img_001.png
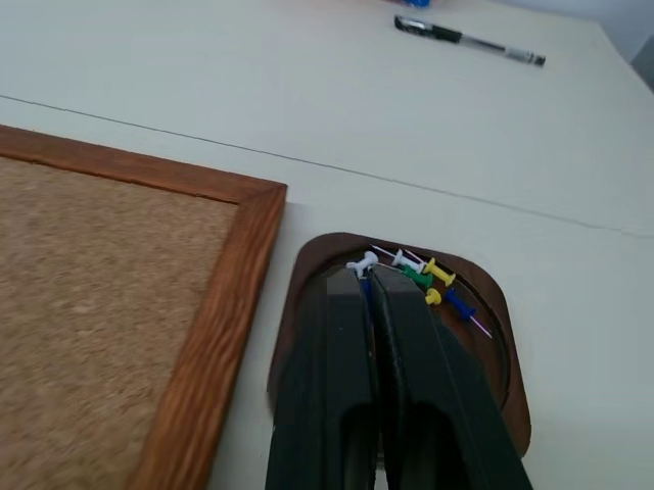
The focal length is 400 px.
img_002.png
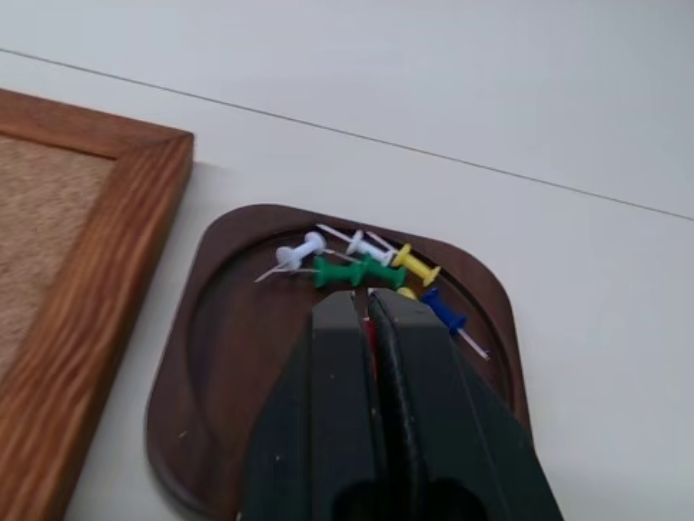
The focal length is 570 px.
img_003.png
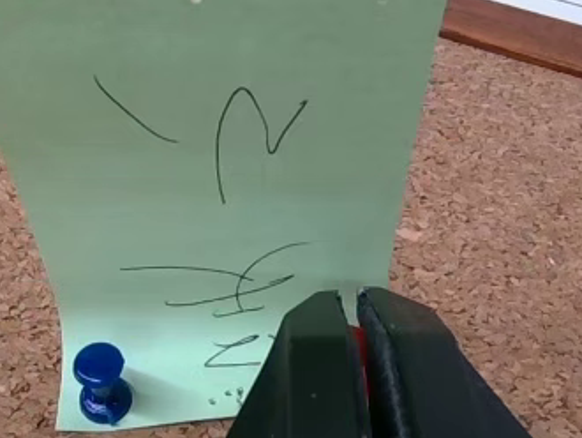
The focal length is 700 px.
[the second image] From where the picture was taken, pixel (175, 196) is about 6.3 inches away.
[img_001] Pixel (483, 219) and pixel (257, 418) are 6.4 inches apart.
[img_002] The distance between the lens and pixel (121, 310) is 5.0 inches.
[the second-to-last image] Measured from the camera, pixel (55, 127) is 6.3 inches away.
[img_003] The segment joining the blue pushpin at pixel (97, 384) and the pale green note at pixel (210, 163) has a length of 1.3 inches.
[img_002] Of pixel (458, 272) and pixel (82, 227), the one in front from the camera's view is pixel (82, 227).
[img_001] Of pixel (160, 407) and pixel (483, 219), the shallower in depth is pixel (160, 407).
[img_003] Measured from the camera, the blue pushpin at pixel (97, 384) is 3.6 inches away.
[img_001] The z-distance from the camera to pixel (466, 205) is 9.1 inches.
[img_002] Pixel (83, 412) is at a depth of 4.4 inches.
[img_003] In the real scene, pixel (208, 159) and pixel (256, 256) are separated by 0.7 inches, point to point.
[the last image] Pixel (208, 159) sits 3.5 inches from the camera.
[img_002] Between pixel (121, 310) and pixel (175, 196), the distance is 1.8 inches.
